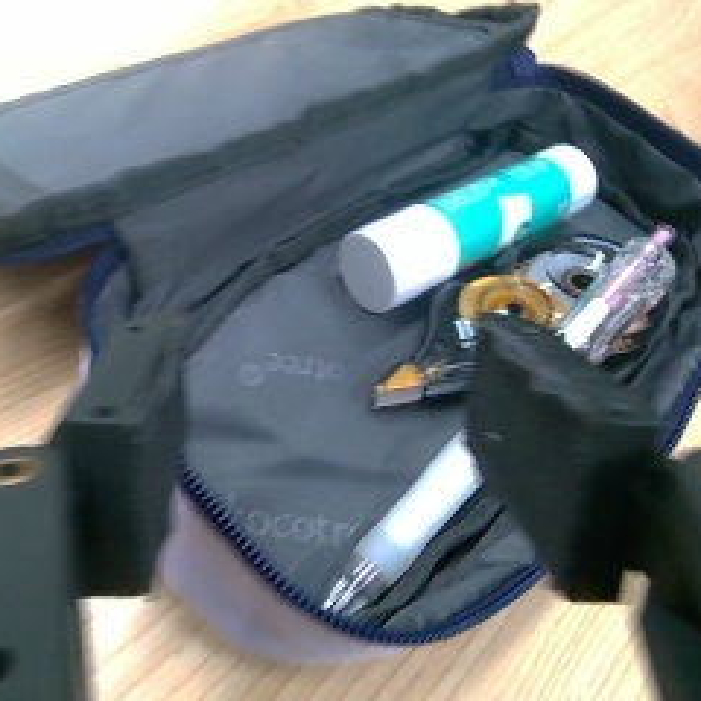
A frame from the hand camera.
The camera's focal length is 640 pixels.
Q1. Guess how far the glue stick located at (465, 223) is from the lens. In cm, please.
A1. 19 centimetres

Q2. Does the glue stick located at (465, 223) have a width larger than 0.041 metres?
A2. no

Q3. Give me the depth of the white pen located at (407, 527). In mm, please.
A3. 140 millimetres

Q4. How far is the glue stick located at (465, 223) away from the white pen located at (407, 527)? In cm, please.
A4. 10 centimetres

